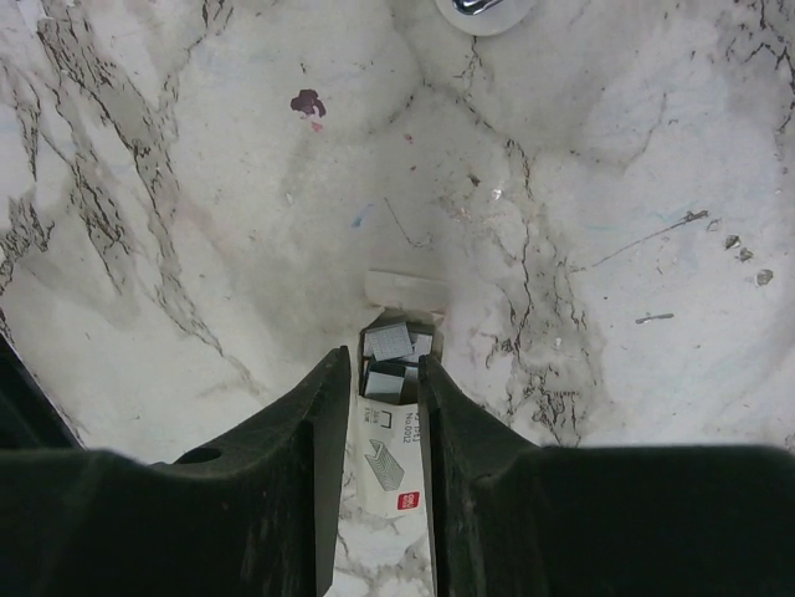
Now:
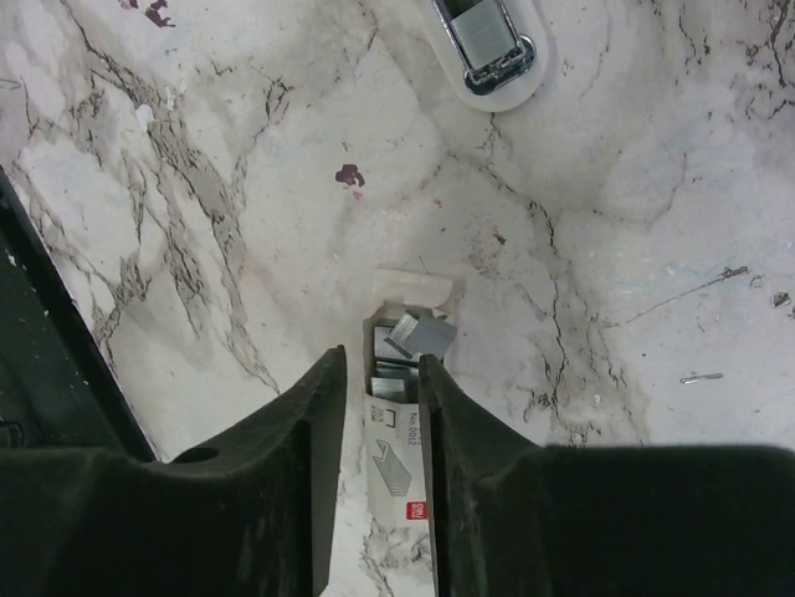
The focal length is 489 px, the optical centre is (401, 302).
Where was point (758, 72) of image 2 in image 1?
[743, 11]
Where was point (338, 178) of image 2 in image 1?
[294, 106]
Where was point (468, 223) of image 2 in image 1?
[441, 161]
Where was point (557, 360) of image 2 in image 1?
[522, 305]
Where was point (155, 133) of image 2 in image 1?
[50, 36]
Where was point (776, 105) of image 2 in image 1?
[754, 47]
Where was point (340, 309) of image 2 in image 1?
[294, 256]
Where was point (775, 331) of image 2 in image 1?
[723, 272]
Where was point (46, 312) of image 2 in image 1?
out of view
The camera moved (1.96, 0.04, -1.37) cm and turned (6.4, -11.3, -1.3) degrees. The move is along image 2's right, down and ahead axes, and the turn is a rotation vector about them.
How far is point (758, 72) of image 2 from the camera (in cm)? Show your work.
Same point in image 1: (743, 11)
Lens distortion: small
Corrected for the turn = (743, 11) rotated by (-6.4, 11.3, 1.3) degrees = (889, 47)
Parallax in x = 889 - 758 = 131 px
Pixels from centre = 889 - 401 = 488 px
Depth = (focal length · move right - pixels from centre · move ahead) / parallax = (489 · 1.96 - 488 · (-1.37)) / 131 = (958.44 - (-668.56)) / 131 = 1627 / 131 = 12.4 cm
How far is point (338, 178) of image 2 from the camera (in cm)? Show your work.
Same point in image 1: (294, 106)
Lens distortion: small
Corrected for the turn = (294, 106) rotated by (-6.4, 11.3, 1.3) degrees = (398, 169)
Parallax in x = 398 - 338 = 60 px
Pixels from centre = 398 - 401 = -3 px
Depth = (focal length · move right - pixels from centre · move ahead) / parallax = (489 · 1.96 - (-3) · (-1.37)) / 60 = (958.44 - 4.11) / 60 = 954.33 / 60 = 15.9 cm
